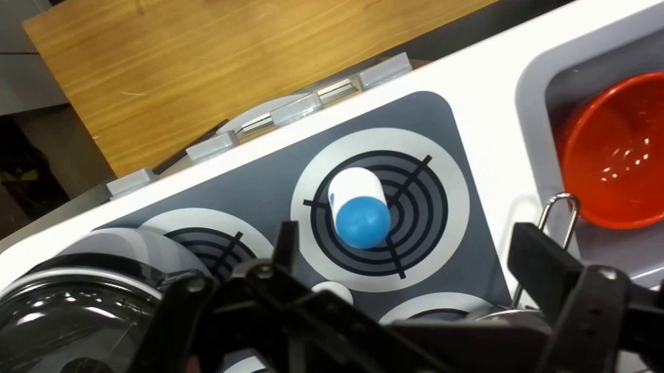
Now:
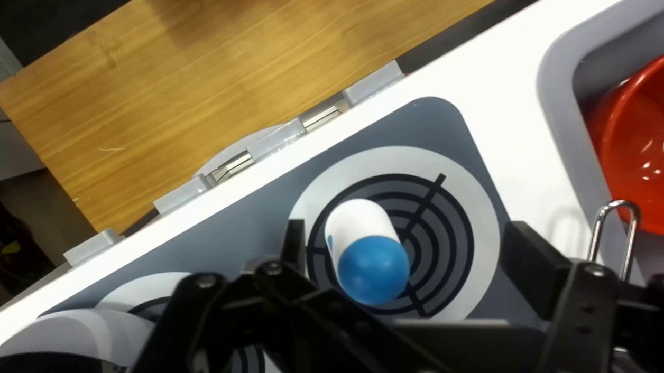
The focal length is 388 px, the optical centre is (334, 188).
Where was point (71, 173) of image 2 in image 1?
[93, 112]
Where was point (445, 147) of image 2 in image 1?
[434, 134]
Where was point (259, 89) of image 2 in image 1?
[279, 52]
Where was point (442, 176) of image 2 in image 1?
[429, 157]
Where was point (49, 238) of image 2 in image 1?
[64, 170]
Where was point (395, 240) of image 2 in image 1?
[384, 203]
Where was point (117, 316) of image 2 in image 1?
[154, 237]
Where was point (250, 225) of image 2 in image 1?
[268, 178]
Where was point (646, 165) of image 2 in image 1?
[607, 168]
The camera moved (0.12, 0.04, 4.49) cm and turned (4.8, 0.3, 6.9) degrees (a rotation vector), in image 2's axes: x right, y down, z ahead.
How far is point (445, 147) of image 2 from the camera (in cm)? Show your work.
Match in image 1: (434, 134)
Lens distortion: small
Corrected for the turn = (434, 134) rotated by (-4.8, -0.3, -6.9) degrees = (426, 155)
Disparity in x = 426 − 445 = -19 px
Pixels from centre = 426 − 334 = 92 px
Depth = (focal length × move right − pixels from centre × move ahead) ÷ disparity = (388 × 0.12 − 92 × 4.49) ÷ (-19) = (46.56 − 413.08) ÷ (-19) = -366.52 ÷ (-19) = 19.3 cm
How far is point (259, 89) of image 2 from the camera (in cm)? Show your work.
Match in image 1: (279, 52)
Lens distortion: small
Corrected for the turn = (279, 52) rotated by (-4.8, -0.3, -6.9) degrees = (265, 95)
Disparity in x = 265 − 259 = 6 px, too small to triangulate
Depth by eye ≈ 67.7 cm
